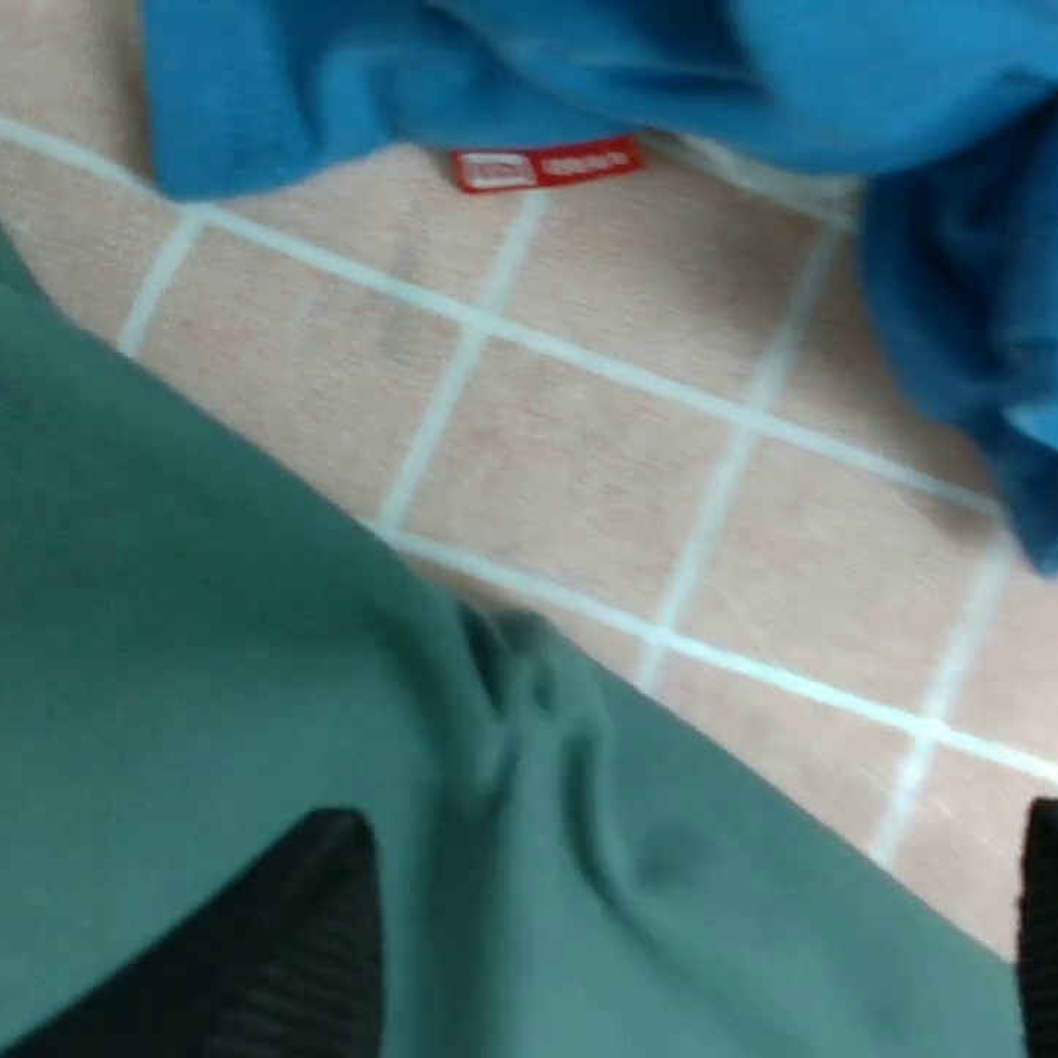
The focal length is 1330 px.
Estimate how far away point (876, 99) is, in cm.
14.2
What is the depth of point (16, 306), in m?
0.194
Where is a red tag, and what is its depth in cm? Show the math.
Pixel: (545, 160)
Edges: (450, 173), (642, 158)
Apparent span = √((642 − 450)² + (173 − 158)²) = 193 px
Real span ≈ 2.9 cm
Distance = focal length × real span ÷ apparent span = 1330 × 2.9 ÷ 193 = 20.0 cm
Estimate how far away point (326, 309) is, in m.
0.202
